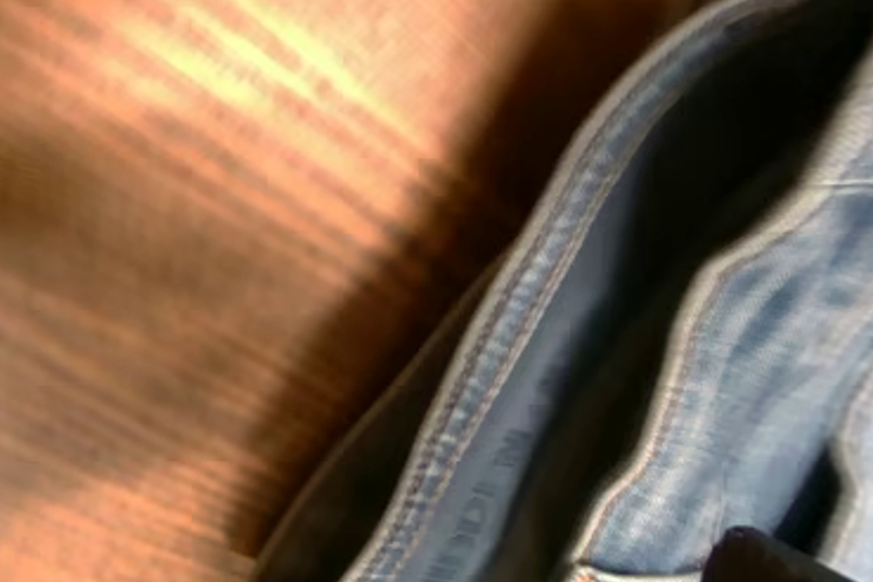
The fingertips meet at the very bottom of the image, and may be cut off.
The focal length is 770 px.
axial distance tip to the waistband located at (580, 351): 2 in
L/R offset from the jaws to the waistband located at (580, 351): right 2 in
